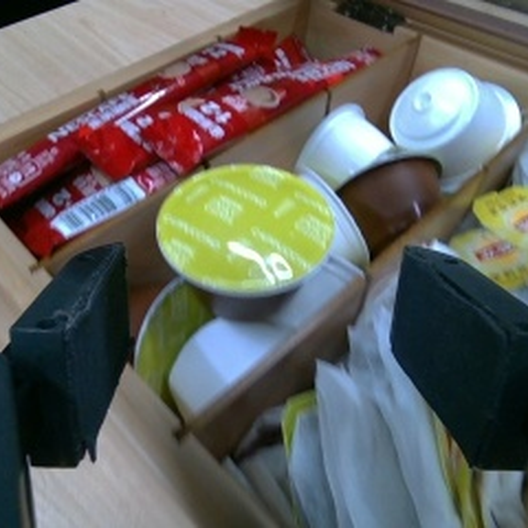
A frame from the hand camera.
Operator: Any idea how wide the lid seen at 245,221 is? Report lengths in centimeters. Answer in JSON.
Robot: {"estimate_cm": 5.2}
